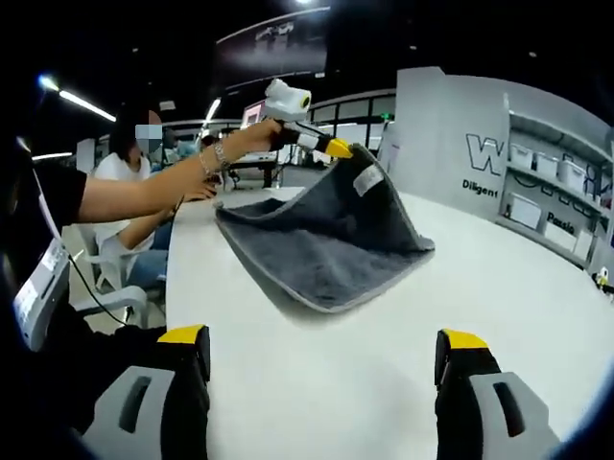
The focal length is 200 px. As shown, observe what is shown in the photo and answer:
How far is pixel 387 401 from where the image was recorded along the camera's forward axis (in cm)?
9.6

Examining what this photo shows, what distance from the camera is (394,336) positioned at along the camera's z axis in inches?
6.06

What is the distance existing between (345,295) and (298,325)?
0.06 metres

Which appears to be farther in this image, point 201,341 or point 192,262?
point 192,262

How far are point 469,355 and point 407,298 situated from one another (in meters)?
0.15

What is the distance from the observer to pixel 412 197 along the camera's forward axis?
1.00 meters

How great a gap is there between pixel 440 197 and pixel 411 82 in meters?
1.81

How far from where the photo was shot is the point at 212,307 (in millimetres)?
170

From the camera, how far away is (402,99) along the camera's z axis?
2.29 m

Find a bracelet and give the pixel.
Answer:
(219, 155)

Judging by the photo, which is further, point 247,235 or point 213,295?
point 247,235

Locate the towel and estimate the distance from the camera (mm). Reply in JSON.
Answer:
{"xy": [327, 244], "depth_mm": 311}

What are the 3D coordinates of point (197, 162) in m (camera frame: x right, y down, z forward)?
(-0.234, -0.148, 0.327)

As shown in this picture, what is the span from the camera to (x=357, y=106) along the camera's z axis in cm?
364.9

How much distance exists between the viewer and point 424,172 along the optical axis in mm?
2415

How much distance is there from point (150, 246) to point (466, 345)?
0.98 m

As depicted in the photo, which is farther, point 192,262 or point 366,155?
point 366,155

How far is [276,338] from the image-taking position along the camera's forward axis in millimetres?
147

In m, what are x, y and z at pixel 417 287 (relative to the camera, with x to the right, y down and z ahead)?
(0.129, 0.062, 0.229)
